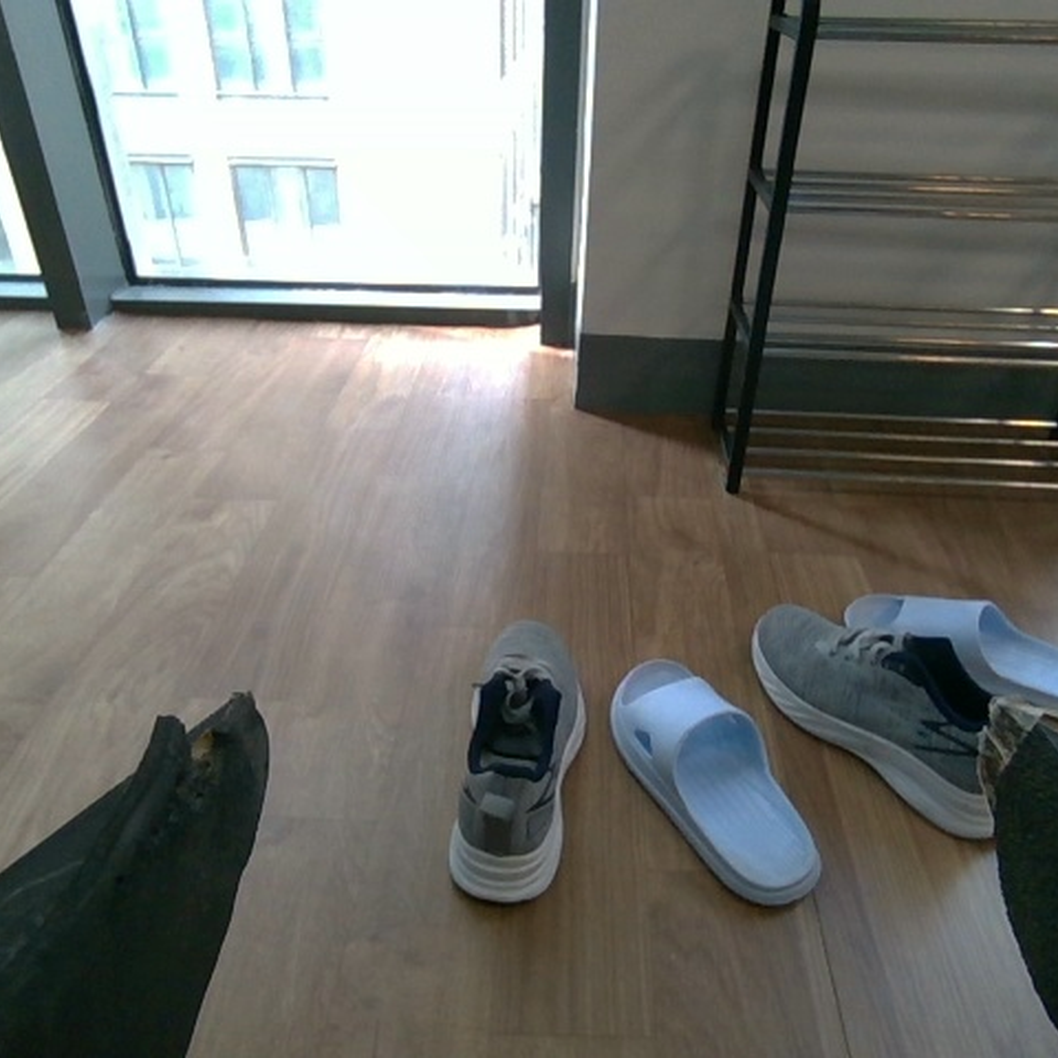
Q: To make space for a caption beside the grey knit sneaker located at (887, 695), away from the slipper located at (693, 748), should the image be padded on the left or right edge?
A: right
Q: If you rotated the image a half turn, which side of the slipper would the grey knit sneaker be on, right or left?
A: left
